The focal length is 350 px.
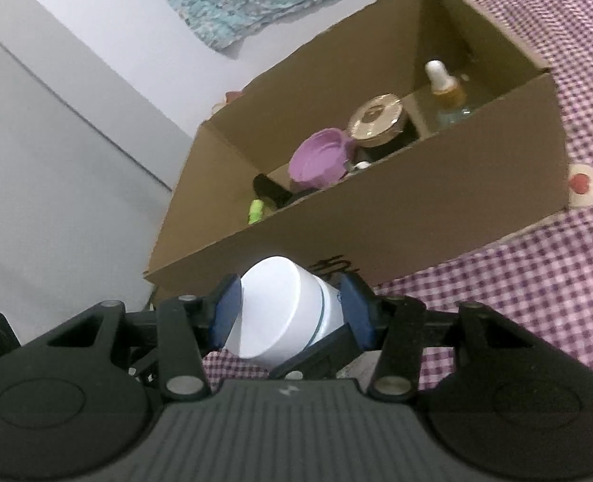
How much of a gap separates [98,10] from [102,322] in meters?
1.365

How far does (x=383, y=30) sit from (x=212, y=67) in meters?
1.251

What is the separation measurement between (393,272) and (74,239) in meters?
1.181

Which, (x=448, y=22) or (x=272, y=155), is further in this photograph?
(x=272, y=155)

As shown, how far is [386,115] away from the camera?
31.1 centimetres

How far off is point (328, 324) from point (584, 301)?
15.3 centimetres

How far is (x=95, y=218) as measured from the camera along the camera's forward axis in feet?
3.772

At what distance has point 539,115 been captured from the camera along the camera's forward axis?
5.48 inches

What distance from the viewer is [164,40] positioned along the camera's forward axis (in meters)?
1.171

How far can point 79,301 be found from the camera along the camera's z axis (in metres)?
1.049

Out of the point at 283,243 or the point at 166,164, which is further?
the point at 166,164

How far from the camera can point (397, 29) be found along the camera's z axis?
323mm

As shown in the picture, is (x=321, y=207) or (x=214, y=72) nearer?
(x=321, y=207)

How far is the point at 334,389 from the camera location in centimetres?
6.2

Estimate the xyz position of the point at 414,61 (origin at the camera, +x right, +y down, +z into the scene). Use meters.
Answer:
(0.137, -0.202, 0.349)

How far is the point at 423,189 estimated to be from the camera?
19.1 cm

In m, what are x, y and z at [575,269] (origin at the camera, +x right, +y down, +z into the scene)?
(0.169, 0.021, 0.164)

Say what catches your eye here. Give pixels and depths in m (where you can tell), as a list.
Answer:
- green tube (255, 210)
- checked tablecloth (567, 278): 0.166 m
